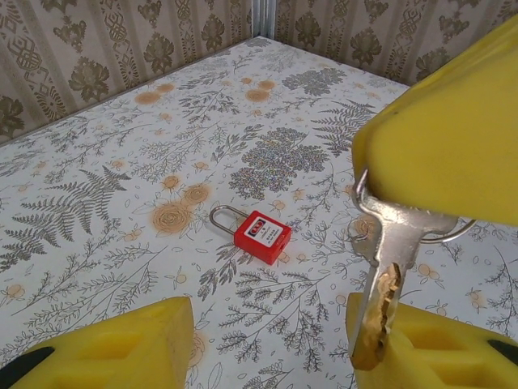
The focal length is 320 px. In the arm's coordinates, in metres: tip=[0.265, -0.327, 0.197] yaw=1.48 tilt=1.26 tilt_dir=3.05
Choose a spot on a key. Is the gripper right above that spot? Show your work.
Key: pixel (387, 268)
Where the gripper would land: below the picture
Gap right in the picture ≈ 0.025 m
Gap up in the picture ≈ -0.007 m (measured in the arm's xy plane; from this camera angle, the point appears above the landing spot)
Picture right, in the arm's axes = (cos(yaw), sin(yaw)) = (cos(1.48), sin(1.48)) = (0.091, 0.996)
Picture up, in the arm's axes = (-sin(yaw), cos(yaw)) = (-0.996, 0.091)
Move = gap right × picture right + gap up × picture up = 0.025 × (0.091, 0.996) + (-0.007) × (-0.996, 0.091) = (0.009, 0.024) m
New position = tip + move = (0.265, -0.327) + (0.009, 0.024) = (0.274, -0.303) m
Length of the move = √(0.009² + 0.024²) = 0.026 m
Lined up (within 0.02 m)? 0.026 ≥ 0.02, so no
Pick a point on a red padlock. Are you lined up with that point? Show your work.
Red padlock: pixel (263, 235)
Where the gripper would land: below the picture
Gap right in the picture ≈ 0.001 m
Gap up in the picture ≈ 0.152 m
Picture right, in the arm's axes = (cos(yaw), sin(yaw)) = (cos(1.48), sin(1.48)) = (0.091, 0.996)
Picture up, in the arm's axes = (-sin(yaw), cos(yaw)) = (-0.996, 0.091)
Move = gap right × picture right + gap up × picture up = 0.001 × (0.091, 0.996) + 0.152 × (-0.996, 0.091) = (-0.151, 0.015) m
New position = tip + move = (0.265, -0.327) + (-0.151, 0.015) = (0.114, -0.312) m
Length of the move = √((-0.151)² + 0.015²) = 0.152 m
Lined up (within 0.02 m)? 0.152 ≥ 0.02, so no
